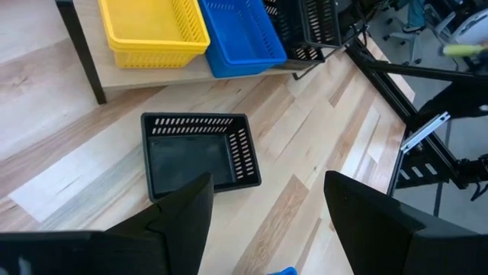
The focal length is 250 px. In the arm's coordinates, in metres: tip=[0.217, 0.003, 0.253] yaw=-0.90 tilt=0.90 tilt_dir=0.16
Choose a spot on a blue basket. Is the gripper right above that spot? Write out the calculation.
Blue basket: at (245, 50)
Spot straight below the gripper: (148, 223)
Offset right in the image ≈ 0.107 m
Offset up in the image ≈ 0.288 m
Image right, in the arm's axes = (cos(yaw), sin(yaw)) = (cos(-0.90), sin(-0.90)) = (0.622, -0.783)
Image up, in the arm's axes = (-sin(yaw), cos(yaw)) = (0.783, 0.622)
Move = offset right × image right + offset up × image up = 0.107 × (0.622, -0.783) + 0.288 × (0.783, 0.622) = (0.292, 0.095) m
Target = tip + move = (0.217, 0.003) + (0.292, 0.095) = (0.509, 0.098) m
Length of the move = √(0.292² + 0.095²) = 0.307 m
Lined up (within 0.02 m)? 0.307 ≥ 0.02, so no
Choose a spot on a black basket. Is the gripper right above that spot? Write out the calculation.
Black basket: at (195, 143)
Spot straight below the gripper: (148, 223)
Offset right in the image ≈ 0.053 m
Offset up in the image ≈ 0.121 m
Image right, in the arm's axes = (cos(yaw), sin(yaw)) = (cos(-0.90), sin(-0.90)) = (0.622, -0.783)
Image up, in the arm's axes = (-sin(yaw), cos(yaw)) = (0.783, 0.622)
Move = offset right × image right + offset up × image up = 0.053 × (0.622, -0.783) + 0.121 × (0.783, 0.622) = (0.128, 0.034) m
Target = tip + move = (0.217, 0.003) + (0.128, 0.034) = (0.345, 0.037) m
Length of the move = √(0.128² + 0.034²) = 0.132 m
Lined up (within 0.02 m)? 0.132 ≥ 0.02, so no
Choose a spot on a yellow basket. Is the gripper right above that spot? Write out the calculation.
Yellow basket: at (156, 33)
Spot straight below the gripper: (148, 223)
Offset right in the image ≈ -0.039 m (measured parallel to the ground, though from here the point appears right of the landing spot)
Offset up in the image ≈ 0.240 m
Image right, in the arm's axes = (cos(yaw), sin(yaw)) = (cos(-0.90), sin(-0.90)) = (0.622, -0.783)
Image up, in the arm's axes = (-sin(yaw), cos(yaw)) = (0.783, 0.622)
Move = offset right × image right + offset up × image up = -0.039 × (0.622, -0.783) + 0.240 × (0.783, 0.622) = (0.164, 0.180) m
Target = tip + move = (0.217, 0.003) + (0.164, 0.180) = (0.381, 0.183) m
Length of the move = √(0.164² + 0.180²) = 0.244 m
Lined up (within 0.02 m)? 0.244 ≥ 0.02, so no
